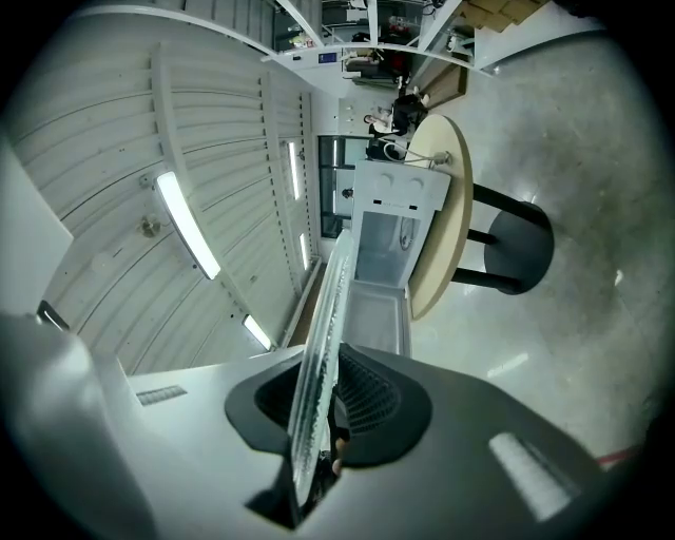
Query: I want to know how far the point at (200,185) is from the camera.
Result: 59.2 in
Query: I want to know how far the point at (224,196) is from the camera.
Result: 75.8 in
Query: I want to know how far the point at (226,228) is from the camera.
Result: 83.4 in
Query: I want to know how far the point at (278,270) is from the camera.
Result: 161.2 in
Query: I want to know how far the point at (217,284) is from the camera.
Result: 83.3 in
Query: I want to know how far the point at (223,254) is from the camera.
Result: 84.7 in
